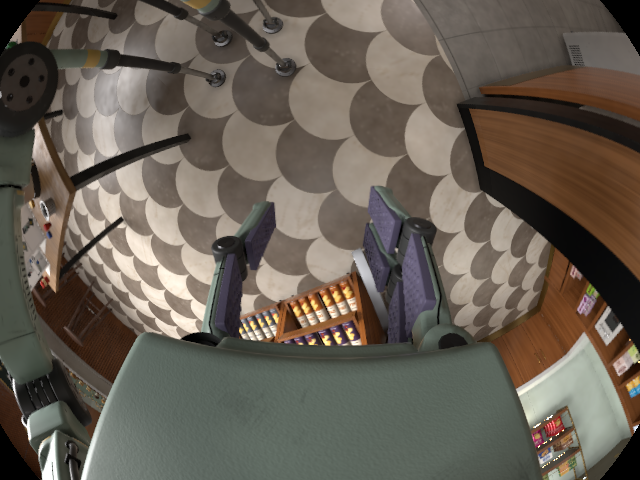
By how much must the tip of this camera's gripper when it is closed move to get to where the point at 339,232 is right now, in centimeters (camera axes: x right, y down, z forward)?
(11.3, -3.6, 115.6)

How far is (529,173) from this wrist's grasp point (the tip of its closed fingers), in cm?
99.4

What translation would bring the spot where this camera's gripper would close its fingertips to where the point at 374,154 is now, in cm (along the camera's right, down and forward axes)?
(27.4, -42.3, 91.1)

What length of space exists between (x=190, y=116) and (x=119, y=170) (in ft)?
2.405

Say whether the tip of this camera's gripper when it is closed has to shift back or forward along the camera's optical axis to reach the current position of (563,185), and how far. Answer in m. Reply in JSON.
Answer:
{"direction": "forward", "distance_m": 0.279}

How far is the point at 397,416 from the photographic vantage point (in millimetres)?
26

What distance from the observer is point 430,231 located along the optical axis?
0.273ft

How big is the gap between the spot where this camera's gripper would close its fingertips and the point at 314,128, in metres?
1.003

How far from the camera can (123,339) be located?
1995 mm

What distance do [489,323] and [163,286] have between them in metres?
3.330

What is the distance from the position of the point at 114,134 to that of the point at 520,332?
426.2 centimetres

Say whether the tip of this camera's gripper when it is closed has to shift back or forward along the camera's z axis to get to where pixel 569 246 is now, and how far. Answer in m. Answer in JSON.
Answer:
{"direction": "forward", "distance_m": 0.322}

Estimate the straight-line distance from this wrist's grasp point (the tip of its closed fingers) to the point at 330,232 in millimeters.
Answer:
1159

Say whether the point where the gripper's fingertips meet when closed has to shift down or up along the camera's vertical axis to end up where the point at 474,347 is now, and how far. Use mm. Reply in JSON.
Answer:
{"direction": "down", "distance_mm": 30}

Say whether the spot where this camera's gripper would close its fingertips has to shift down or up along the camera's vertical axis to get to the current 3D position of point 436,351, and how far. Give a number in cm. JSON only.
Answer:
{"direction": "down", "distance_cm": 3.0}

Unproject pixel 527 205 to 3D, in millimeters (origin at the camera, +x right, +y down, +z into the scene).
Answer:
(926, -154, 677)

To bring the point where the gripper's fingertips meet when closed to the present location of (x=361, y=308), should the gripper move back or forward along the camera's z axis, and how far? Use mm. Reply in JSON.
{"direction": "forward", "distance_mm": 968}

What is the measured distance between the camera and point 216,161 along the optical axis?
41.84 inches

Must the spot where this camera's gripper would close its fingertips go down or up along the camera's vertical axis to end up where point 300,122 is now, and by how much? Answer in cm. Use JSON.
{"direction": "up", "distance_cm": 55.8}

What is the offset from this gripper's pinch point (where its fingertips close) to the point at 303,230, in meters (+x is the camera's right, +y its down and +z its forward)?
(-0.096, -0.048, 1.153)
